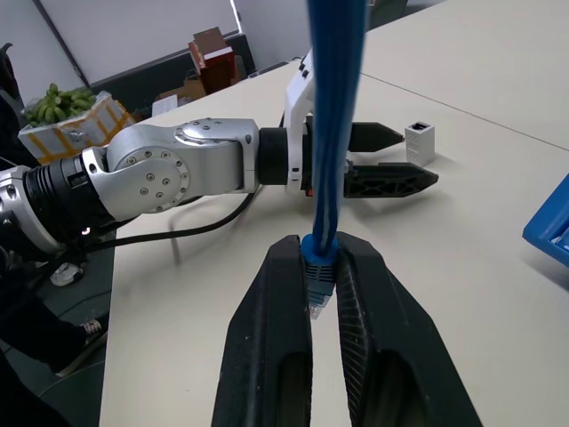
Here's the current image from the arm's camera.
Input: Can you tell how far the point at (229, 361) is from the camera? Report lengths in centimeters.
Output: 6.1 cm.
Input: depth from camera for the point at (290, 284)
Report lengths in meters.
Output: 0.071 m.
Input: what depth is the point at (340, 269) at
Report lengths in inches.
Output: 3.3 in.
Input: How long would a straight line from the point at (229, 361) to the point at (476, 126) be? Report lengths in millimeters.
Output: 368 mm.
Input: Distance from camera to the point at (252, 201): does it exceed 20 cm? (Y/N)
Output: Y.
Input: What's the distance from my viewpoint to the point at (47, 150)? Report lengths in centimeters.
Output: 128.8 cm.
